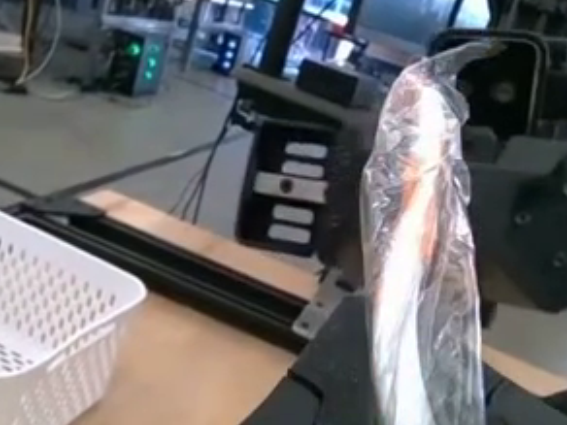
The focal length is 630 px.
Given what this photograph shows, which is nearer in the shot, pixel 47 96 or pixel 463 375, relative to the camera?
pixel 463 375

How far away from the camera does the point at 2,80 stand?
4.225 m

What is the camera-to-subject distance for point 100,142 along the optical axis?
12.072 ft

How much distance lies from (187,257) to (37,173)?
261.2 centimetres

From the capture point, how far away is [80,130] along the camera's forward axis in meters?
3.792

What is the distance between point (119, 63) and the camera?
4.847 meters

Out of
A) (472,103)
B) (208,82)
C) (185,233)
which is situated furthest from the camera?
(208,82)

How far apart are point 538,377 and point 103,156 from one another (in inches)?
123.45

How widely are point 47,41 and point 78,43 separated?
250 millimetres

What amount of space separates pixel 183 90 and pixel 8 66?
1.518 meters

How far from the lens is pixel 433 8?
1.060 meters

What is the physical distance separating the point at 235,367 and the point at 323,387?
0.465 metres

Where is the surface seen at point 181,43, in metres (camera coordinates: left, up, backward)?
(0.881, 1.469, -5.513)

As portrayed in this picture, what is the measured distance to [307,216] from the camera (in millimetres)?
262

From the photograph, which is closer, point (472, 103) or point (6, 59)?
point (472, 103)

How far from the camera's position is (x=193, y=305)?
0.590 m

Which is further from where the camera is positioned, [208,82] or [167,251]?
[208,82]

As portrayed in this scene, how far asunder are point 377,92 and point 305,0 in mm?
205

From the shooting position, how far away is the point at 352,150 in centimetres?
23.6

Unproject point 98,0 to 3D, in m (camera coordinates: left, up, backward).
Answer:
(1.367, 1.566, -4.706)

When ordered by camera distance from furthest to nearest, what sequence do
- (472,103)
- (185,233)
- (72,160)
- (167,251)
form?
(72,160), (185,233), (167,251), (472,103)

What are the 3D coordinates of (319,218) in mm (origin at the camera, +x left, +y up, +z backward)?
(-15, -2, -257)

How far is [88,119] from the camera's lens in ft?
13.307
